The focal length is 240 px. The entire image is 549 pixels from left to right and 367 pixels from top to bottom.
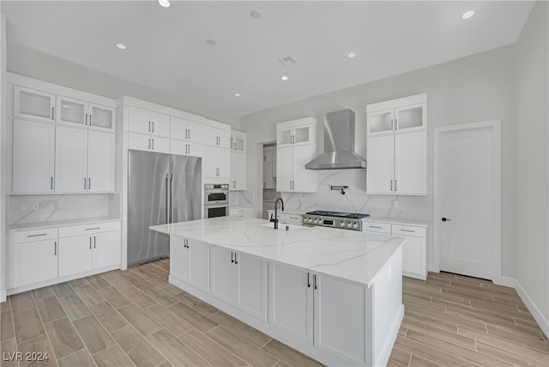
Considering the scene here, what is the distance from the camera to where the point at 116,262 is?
3760 mm

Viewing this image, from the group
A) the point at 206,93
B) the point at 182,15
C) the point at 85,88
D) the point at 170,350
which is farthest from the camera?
the point at 206,93

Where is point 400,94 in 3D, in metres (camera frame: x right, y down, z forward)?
(2.15, -1.53, 4.03)

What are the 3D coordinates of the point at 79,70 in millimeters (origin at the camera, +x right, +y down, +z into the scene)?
(-3100, -1799, 3740)

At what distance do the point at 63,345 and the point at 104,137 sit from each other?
2927 millimetres

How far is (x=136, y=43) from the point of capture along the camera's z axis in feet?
10.2

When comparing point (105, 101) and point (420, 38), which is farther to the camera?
point (105, 101)

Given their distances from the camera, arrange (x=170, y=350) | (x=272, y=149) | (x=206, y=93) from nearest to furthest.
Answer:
(x=170, y=350), (x=206, y=93), (x=272, y=149)

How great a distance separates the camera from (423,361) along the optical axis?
5.92 ft

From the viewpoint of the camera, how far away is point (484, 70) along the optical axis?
11.0 ft

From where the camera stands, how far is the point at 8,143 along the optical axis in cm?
295

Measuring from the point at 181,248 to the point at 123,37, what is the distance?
110 inches

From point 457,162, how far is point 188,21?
4.19m

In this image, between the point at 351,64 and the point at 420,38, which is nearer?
the point at 420,38

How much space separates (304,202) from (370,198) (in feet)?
4.79

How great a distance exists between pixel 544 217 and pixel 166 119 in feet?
17.3

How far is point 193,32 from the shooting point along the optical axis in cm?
287

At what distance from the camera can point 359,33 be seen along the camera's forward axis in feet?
9.46

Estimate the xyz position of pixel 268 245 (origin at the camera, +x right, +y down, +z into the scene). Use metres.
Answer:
(-0.05, 0.55, 2.08)

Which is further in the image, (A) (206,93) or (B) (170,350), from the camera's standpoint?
(A) (206,93)

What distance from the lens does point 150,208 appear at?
13.4 ft

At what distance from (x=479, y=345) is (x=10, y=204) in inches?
218

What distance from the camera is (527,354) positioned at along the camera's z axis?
1.90m
